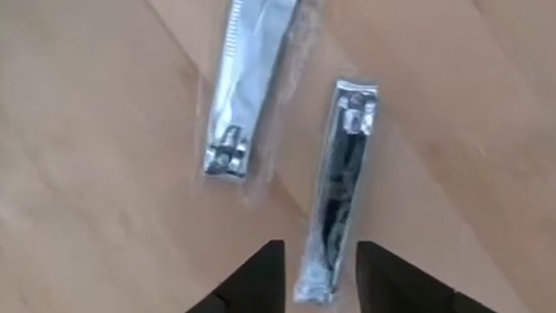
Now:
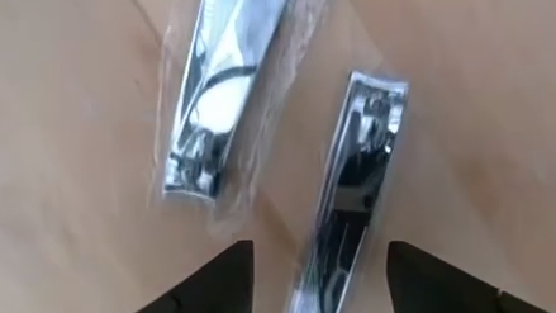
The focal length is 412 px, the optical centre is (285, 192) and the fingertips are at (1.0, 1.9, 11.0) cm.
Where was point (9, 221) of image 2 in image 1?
[82, 212]
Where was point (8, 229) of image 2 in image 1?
[81, 220]
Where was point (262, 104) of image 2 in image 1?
[274, 108]
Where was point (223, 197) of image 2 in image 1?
[249, 176]
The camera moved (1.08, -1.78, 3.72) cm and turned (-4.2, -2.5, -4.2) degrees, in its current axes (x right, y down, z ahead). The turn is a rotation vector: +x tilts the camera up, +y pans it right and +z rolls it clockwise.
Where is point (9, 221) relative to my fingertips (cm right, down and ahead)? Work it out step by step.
Same point in image 1: (82, 212)
Lens distortion: small
With the camera's turn undone = (82, 212) rotated by (4.2, 2.5, 4.2) degrees = (104, 168)
Shift in x = 104 - 9 = 95 px
Pixels from centre = 104 - 285 = -181 px
Depth = (focal length × move right - pixels from centre × move ahead) / shift = (412 × 1.08 - (-181) × 3.72) / 95 = (444.96 - (-673.32)) / 95 = 1118.28 / 95 = 11.8 cm
Right of the camera = (x - centre x) × depth / focal length = (9 - 285) × 11.8 / 412 = -7.9 cm
Down from the camera = (y - centre y) × depth / focal length = (221 - 192) × 11.8 / 412 = 0.8 cm
From the fingertips = (right, down, depth) - fingertips = (-7.9, 0.8, 11.8) - (1.0, 1.9, 11.0) = (-8.9, -1.1, 0.8) cm
Between the fingers? no
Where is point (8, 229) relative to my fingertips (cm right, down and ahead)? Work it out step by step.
Same point in image 1: (81, 220)
Lens distortion: small
With the camera's turn undone = (81, 220) rotated by (4.2, 2.5, 4.2) degrees = (103, 175)
Shift in x = 103 - 8 = 95 px
Pixels from centre = 103 - 285 = -182 px
Depth = (focal length × move right - pixels from centre × move ahead) / shift = (412 × 1.08 - (-182) × 3.72) / 95 = (444.96 - (-677.04)) / 95 = 1122 / 95 = 11.8 cm
Right of the camera ≈ -8.1 cm
Down from the camera ≈ 1.1 cm
From the fingertips = (right, down, depth) - fingertips = (-8.1, 1.1, 11.8) - (1.0, 1.9, 11.0) = (-9.1, -0.8, 0.8) cm
Between the fingers? no
